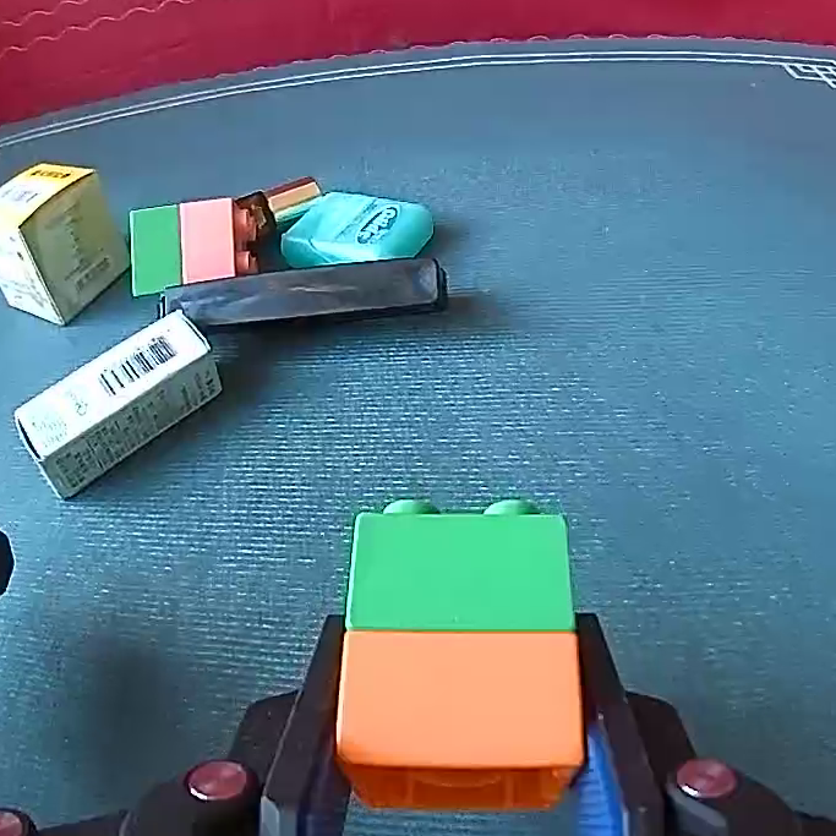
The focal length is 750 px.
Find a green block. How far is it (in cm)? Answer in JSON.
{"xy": [420, 572], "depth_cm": 10.2}
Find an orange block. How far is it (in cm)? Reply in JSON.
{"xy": [447, 721], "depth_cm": 9.0}
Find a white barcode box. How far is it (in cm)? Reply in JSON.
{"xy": [162, 373], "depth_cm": 21.3}
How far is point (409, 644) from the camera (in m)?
0.096
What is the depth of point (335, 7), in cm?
51.1
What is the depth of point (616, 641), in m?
0.168
